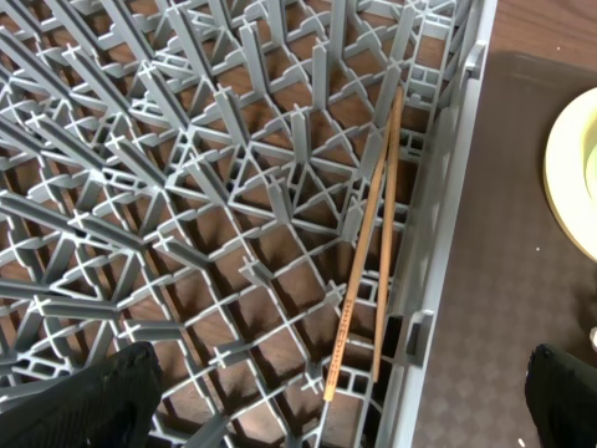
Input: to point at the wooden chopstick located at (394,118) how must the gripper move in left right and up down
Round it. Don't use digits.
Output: right: five centimetres, then up: zero centimetres
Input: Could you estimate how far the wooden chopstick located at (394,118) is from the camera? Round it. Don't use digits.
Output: thirty-four centimetres
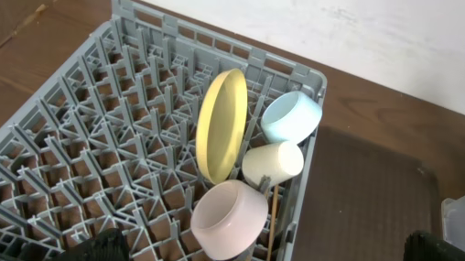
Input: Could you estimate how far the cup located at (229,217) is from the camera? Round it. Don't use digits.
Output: thirty-nine centimetres
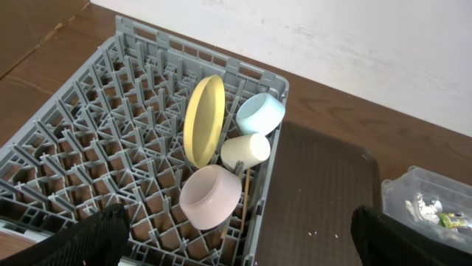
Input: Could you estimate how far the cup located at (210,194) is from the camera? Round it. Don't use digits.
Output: thirty-nine centimetres
